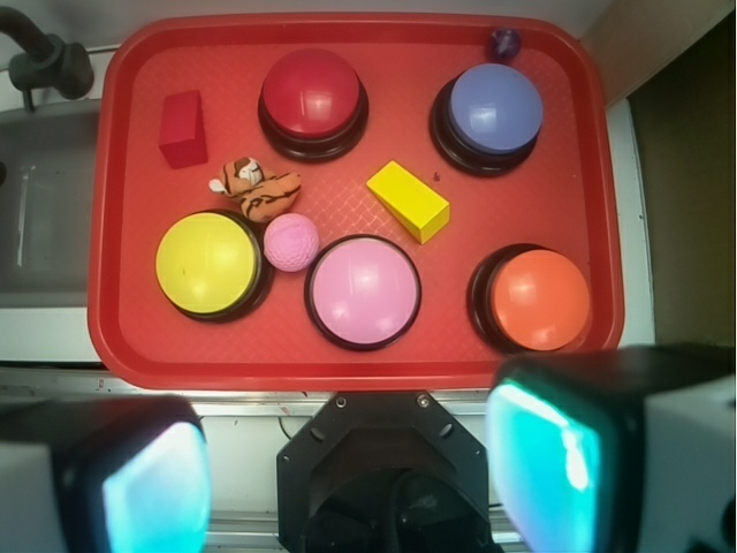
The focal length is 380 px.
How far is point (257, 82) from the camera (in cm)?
30.5
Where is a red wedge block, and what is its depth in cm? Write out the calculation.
Pixel: (183, 128)
Edge pixels: (161, 132), (203, 127)
Size in the image = √((203 − 161)² + (132 − 127)²) = 42 px
True size ≈ 3.2 cm
Distance from the camera = focal length × true size / size in the image = 380 × 3.2 / 42 = 29.0 cm
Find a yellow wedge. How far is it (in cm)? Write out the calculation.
Pixel: (409, 201)
Edge pixels: (381, 169), (440, 229)
Size in the image = √((440 − 381)² + (229 − 169)²) = 84 px
True size ≈ 6.5 cm
Distance from the camera = focal length × true size / size in the image = 380 × 6.5 / 84 = 29.4 cm
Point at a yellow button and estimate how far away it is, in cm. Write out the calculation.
Pixel: (207, 266)
Edge pixels: (155, 269), (261, 261)
Size in the image = √((261 − 155)² + (269 − 261)²) = 106 px
True size ≈ 7.3 cm
Distance from the camera = focal length × true size / size in the image = 380 × 7.3 / 106 = 26.2 cm
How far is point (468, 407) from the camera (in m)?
0.29
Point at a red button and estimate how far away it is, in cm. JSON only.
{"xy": [312, 101], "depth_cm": 27.0}
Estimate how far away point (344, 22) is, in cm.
29.8
